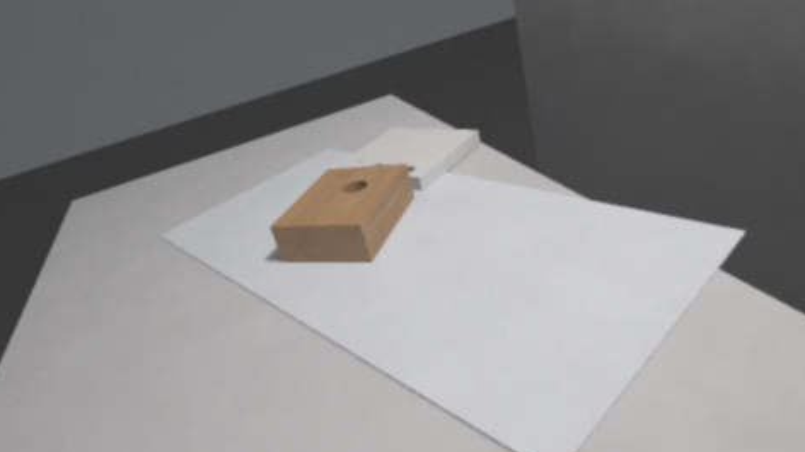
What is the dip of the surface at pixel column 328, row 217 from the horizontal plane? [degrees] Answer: 2 degrees.
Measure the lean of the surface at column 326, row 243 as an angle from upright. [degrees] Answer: 0 degrees.
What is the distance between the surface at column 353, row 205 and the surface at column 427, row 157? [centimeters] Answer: 16.6 cm.
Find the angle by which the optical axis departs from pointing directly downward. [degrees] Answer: 62 degrees.
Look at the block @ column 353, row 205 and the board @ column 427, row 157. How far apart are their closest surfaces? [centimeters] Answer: 1.5 cm.
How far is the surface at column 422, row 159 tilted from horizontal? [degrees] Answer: 1 degree.
